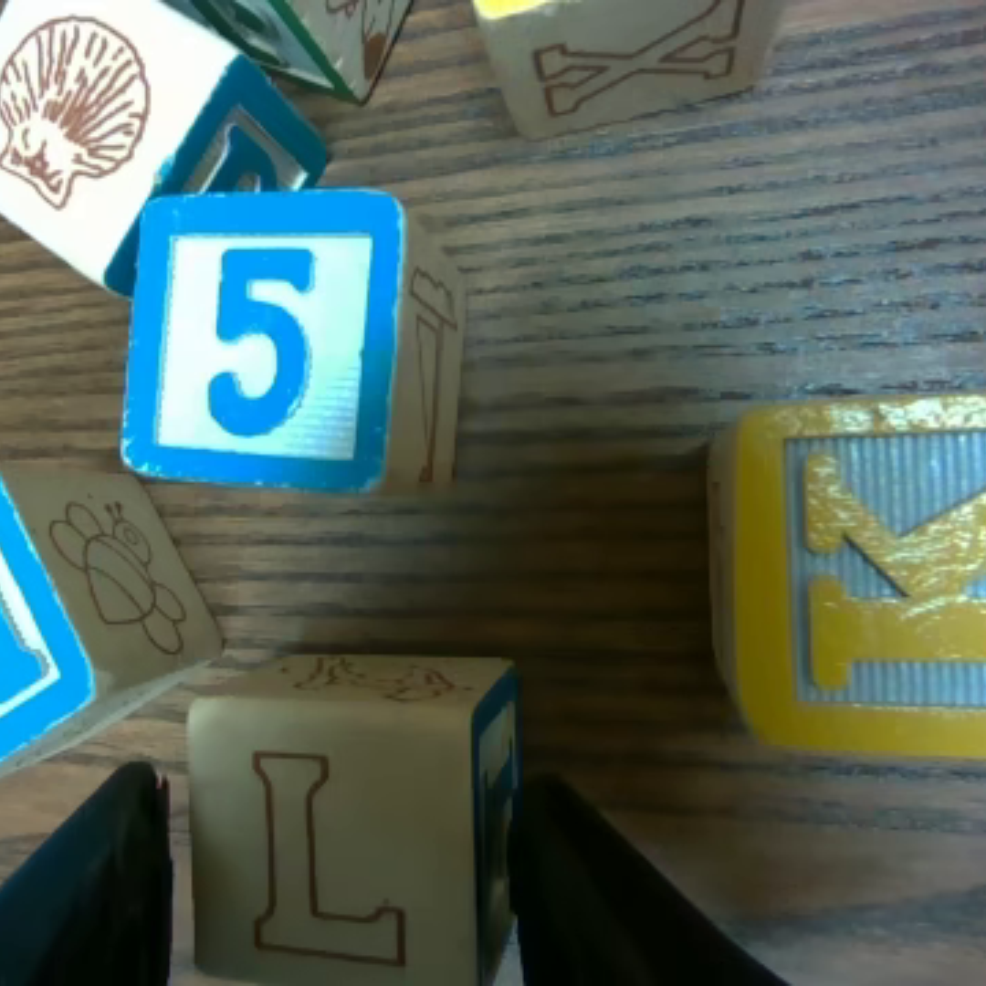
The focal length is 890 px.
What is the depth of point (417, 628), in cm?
11.6
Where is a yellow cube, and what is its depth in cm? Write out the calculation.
Pixel: (938, 543)
Opposite edges: (931, 398), (946, 753)
Size in pixels = √((946 - 931)² + (753 - 398)²) = 355 px
True size ≈ 2.9 cm
Distance = focal length · true size / size in pixels = 890 · 2.9 / 355 = 7.3 cm
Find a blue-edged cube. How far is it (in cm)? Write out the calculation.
Pixel: (299, 305)
Opposite edges: (286, 485), (307, 193)
Size in pixels = √((307 - 286)² + (485 - 193)²) = 293 px
True size ≈ 2.9 cm
Distance = focal length · true size / size in pixels = 890 · 2.9 / 293 = 8.8 cm
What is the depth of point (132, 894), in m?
0.074
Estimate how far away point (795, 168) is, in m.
0.103
